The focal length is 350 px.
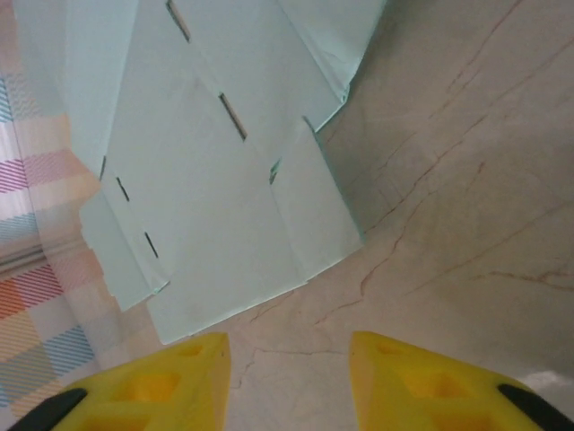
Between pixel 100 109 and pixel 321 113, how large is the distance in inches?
7.46

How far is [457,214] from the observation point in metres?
0.083

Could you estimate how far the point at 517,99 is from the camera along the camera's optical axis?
0.067 metres

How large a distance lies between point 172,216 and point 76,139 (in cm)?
15.9

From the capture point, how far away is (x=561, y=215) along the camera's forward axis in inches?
2.69

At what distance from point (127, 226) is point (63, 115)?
12.4cm

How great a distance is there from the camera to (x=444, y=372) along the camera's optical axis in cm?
7.0

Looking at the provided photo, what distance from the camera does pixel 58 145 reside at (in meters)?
0.354

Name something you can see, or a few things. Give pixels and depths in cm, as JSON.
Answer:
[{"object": "paper box", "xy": [216, 171], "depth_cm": 15.4}]

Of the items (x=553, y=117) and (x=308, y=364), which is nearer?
(x=553, y=117)

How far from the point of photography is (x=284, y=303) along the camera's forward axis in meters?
0.150

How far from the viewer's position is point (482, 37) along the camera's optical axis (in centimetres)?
6.8

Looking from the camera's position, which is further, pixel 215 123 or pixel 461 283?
pixel 215 123

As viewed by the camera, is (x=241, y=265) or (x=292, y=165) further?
(x=241, y=265)

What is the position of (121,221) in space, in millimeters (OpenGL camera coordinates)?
(-128, -4, -280)

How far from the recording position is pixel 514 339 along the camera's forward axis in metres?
0.083

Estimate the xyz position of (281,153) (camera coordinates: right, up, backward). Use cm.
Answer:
(-0.1, 2.1, -12.0)

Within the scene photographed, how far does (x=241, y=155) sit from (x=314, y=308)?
65mm
